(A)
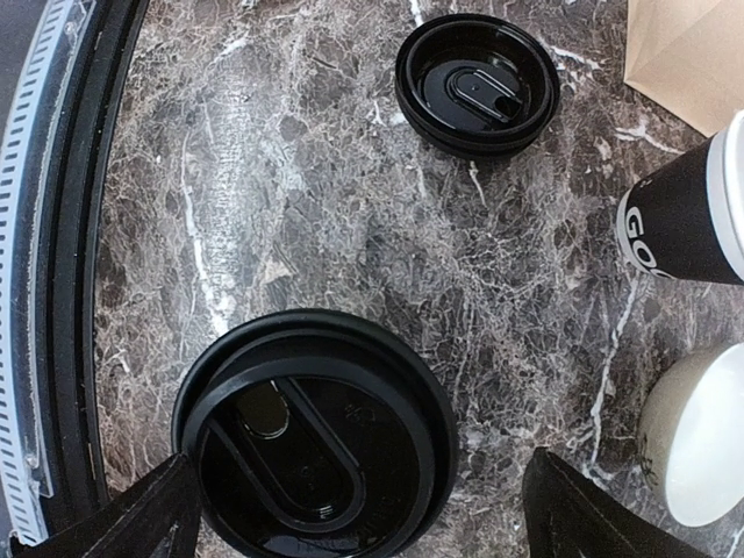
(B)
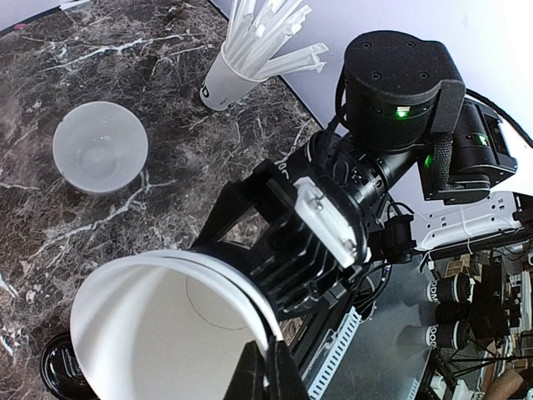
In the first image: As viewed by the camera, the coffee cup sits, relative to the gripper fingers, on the right.
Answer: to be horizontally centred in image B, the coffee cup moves right.
